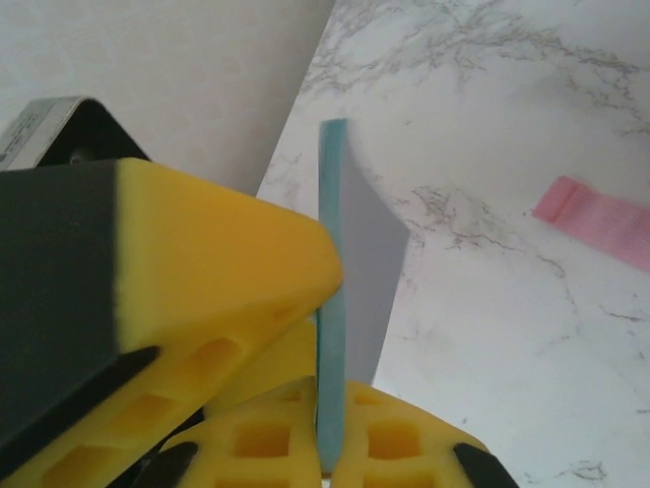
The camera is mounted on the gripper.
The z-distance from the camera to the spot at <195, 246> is 5.7 centimeters.
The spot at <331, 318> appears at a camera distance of 7.1 centimeters.
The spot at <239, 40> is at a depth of 52.9 centimeters.
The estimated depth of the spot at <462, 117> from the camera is 29.2 centimeters.
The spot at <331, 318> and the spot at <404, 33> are 38.1 centimeters apart.
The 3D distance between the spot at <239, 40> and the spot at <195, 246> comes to 55.4 centimeters.
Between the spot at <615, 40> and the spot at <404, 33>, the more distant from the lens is the spot at <404, 33>.
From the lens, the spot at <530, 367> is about 20.8 centimeters away.
